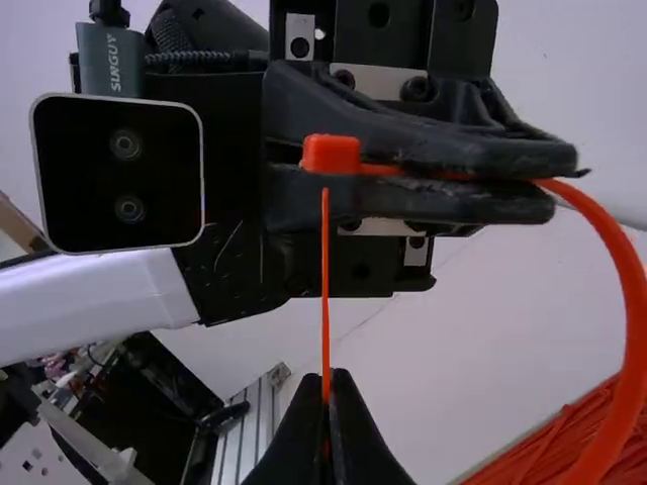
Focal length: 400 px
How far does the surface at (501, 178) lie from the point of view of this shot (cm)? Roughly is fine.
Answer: 5cm
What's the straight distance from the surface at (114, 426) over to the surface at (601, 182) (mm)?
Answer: 1994mm
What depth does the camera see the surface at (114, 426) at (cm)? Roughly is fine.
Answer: 175cm
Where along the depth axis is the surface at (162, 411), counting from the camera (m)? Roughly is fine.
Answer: 2.04m
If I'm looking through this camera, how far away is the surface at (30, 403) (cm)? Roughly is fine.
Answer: 30cm
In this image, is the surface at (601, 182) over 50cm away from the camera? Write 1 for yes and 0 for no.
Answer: 1
